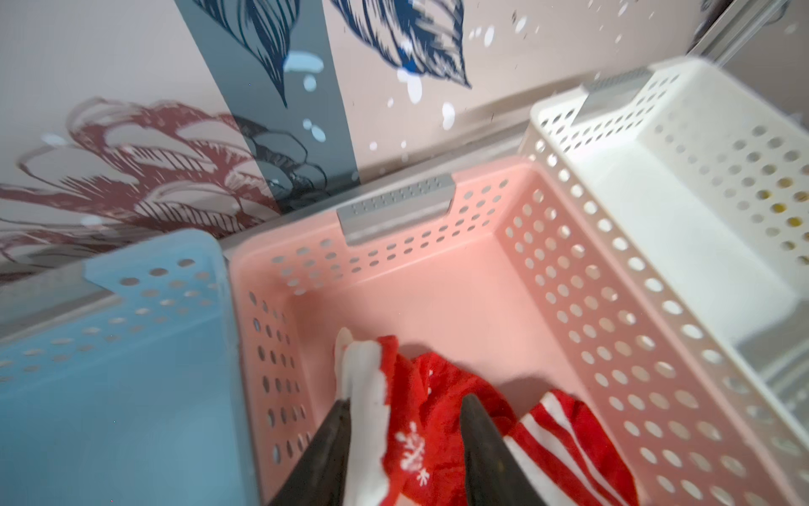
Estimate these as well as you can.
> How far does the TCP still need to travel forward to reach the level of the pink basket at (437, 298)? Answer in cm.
13.0 centimeters.
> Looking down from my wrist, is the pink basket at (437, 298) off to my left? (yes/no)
No.
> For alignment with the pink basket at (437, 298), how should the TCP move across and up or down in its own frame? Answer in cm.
Right 2.9 centimeters, down 5.3 centimeters.
